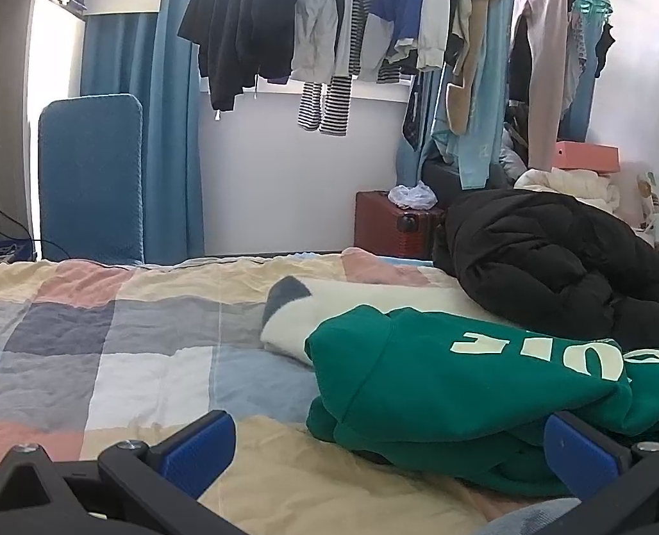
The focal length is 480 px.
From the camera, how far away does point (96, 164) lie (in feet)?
4.513

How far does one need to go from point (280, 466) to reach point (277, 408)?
112mm

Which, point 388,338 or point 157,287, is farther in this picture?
point 157,287

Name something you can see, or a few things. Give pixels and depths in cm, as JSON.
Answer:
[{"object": "cream garment", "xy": [293, 325], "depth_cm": 70.4}, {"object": "bed", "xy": [72, 364], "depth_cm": 63.4}, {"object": "black puffer jacket", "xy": [572, 280], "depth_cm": 70.0}]

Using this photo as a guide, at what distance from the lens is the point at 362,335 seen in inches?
19.02

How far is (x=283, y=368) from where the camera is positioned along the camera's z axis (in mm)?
657

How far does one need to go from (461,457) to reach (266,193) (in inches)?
87.07

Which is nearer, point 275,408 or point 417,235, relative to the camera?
point 275,408

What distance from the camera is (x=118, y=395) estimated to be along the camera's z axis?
582mm

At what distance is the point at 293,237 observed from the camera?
265.4 cm

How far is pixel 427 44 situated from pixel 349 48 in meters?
0.480

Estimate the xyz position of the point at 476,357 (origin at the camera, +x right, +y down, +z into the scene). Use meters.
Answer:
(0.147, 0.090, 0.459)

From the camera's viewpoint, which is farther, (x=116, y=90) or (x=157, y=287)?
(x=116, y=90)

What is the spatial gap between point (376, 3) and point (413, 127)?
557mm

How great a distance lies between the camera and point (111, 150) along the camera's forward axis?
1382mm

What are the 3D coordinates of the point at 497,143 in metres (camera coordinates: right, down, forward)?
(0.621, -0.478, 1.694)

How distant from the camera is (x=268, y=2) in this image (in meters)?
1.273

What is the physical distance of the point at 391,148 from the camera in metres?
2.629
